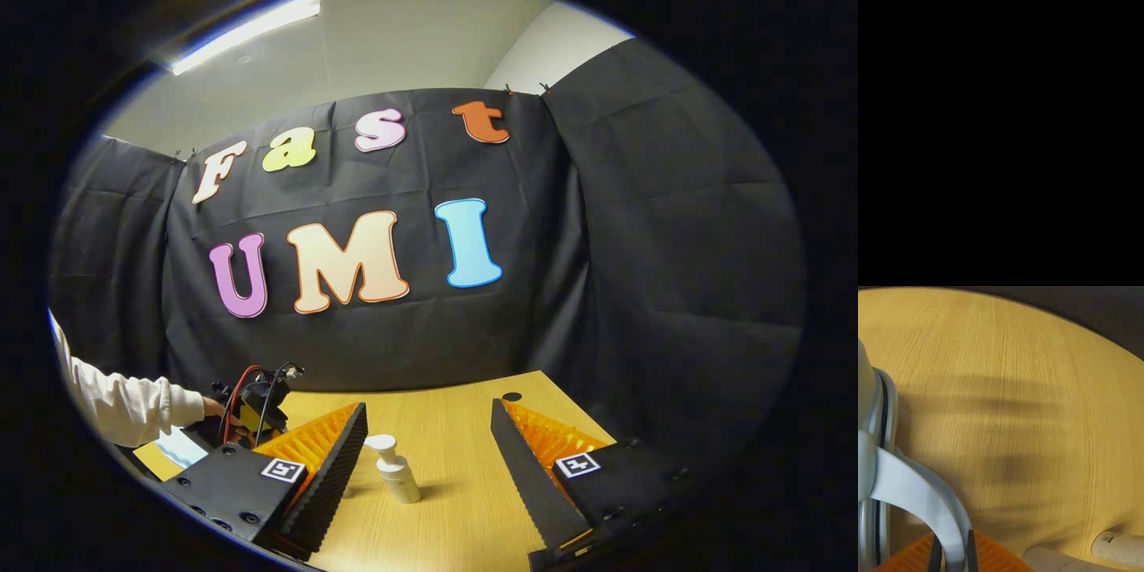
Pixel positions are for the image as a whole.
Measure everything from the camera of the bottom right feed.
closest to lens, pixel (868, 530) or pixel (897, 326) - pixel (868, 530)
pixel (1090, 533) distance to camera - 205 mm
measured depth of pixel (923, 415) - 192 mm
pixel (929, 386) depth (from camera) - 206 mm
